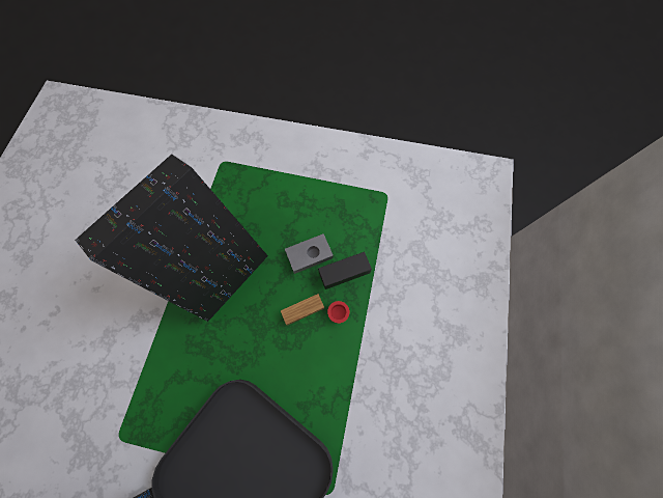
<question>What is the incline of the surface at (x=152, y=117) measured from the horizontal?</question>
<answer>Approximately 0 degrees.</answer>
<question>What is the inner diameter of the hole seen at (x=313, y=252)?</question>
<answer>Approximately 21 mm.</answer>
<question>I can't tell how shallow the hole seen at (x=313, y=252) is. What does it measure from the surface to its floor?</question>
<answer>Approximately 14 mm.</answer>
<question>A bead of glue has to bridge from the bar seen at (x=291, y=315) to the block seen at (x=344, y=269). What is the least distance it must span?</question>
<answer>Approximately 14 mm.</answer>
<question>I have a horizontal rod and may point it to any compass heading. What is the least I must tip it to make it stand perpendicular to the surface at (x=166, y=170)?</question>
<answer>Approximately 72 degrees.</answer>
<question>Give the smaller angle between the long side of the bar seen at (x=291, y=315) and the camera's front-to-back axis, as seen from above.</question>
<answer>Approximately 65 degrees.</answer>
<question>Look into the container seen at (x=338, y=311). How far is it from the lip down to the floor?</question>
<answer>Approximately 11 mm.</answer>
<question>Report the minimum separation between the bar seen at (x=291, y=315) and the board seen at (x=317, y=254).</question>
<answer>Approximately 49 mm.</answer>
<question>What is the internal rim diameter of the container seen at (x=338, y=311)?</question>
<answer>Approximately 24 mm.</answer>
